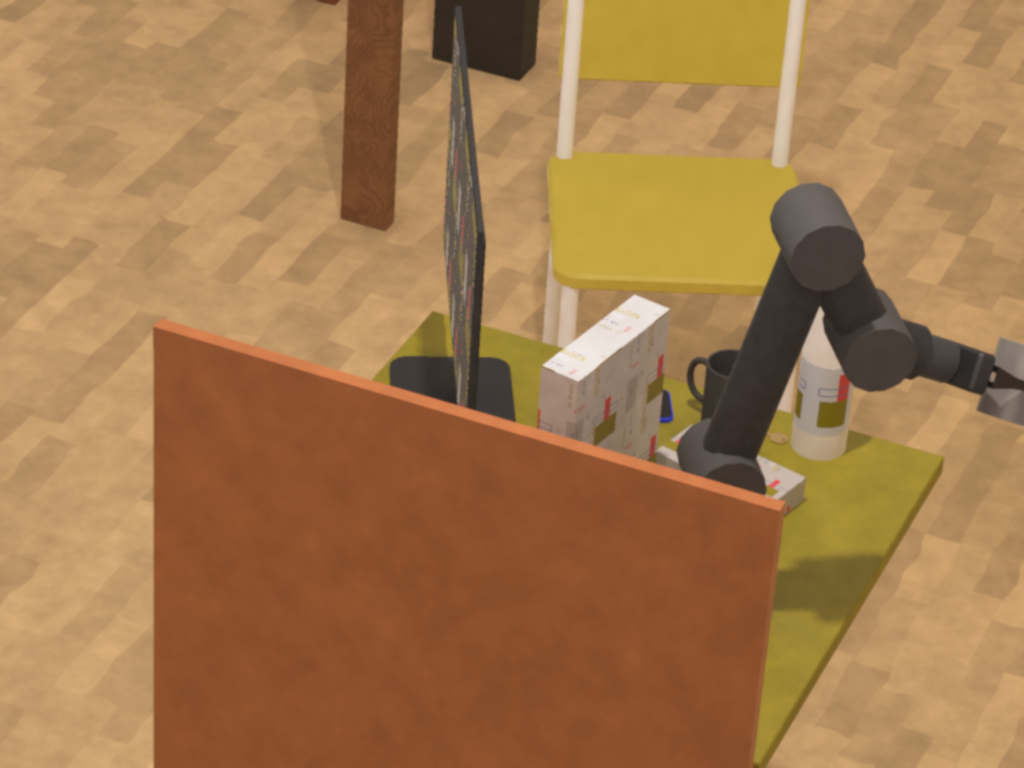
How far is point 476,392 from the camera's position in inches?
188.06

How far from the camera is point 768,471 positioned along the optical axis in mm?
4661

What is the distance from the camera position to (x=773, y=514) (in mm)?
3911

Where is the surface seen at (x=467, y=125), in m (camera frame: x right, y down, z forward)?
(-0.058, -0.337, 4.536)

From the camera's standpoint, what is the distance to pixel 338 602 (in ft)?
13.936

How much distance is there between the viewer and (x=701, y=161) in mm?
6116

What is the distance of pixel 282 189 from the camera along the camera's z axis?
6.856 meters

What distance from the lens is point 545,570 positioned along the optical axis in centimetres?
408.8

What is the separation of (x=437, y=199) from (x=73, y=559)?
1369mm

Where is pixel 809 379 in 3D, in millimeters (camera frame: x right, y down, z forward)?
(402, -6, 4698)

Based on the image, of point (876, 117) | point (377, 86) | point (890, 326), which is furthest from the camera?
point (876, 117)

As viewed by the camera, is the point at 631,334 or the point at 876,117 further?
the point at 876,117

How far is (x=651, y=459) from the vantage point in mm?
4632

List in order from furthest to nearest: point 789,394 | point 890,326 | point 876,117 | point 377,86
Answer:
point 876,117 → point 377,86 → point 789,394 → point 890,326

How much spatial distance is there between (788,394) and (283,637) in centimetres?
180.2

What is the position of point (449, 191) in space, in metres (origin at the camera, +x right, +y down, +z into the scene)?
(-0.088, -0.270, 4.879)

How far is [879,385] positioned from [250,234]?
2.620 m

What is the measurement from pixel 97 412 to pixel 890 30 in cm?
224.7

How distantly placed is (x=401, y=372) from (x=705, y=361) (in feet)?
1.405

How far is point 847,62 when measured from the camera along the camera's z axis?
24.384 ft

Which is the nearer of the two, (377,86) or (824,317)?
(824,317)

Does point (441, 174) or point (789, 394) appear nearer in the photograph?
point (789, 394)

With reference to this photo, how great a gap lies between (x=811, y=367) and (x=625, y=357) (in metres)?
0.350
